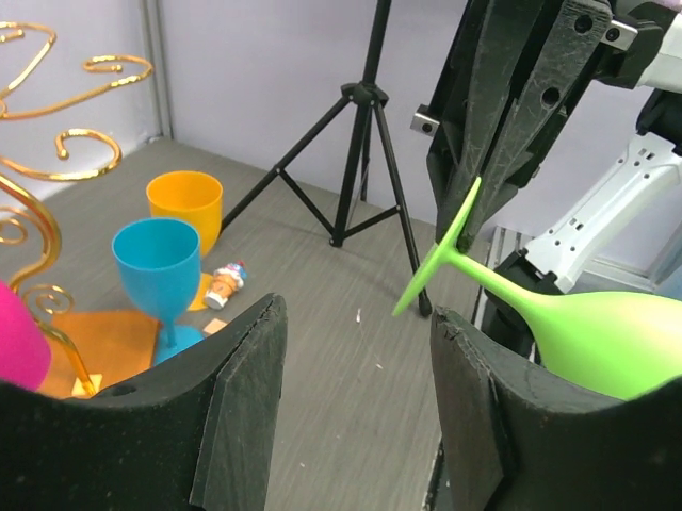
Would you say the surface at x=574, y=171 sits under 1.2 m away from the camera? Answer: Yes
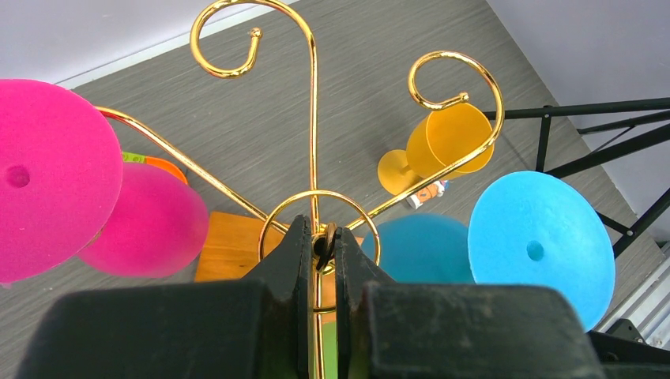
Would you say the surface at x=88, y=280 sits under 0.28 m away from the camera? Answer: No
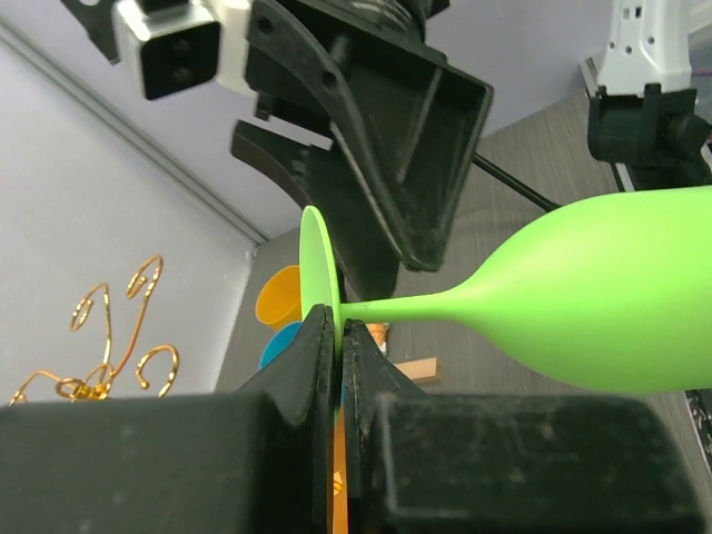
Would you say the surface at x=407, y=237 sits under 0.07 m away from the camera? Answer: No
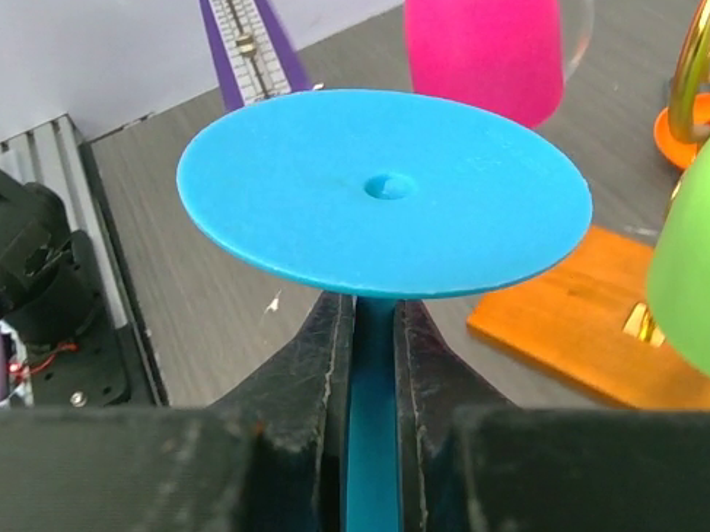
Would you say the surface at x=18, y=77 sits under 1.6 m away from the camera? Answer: Yes
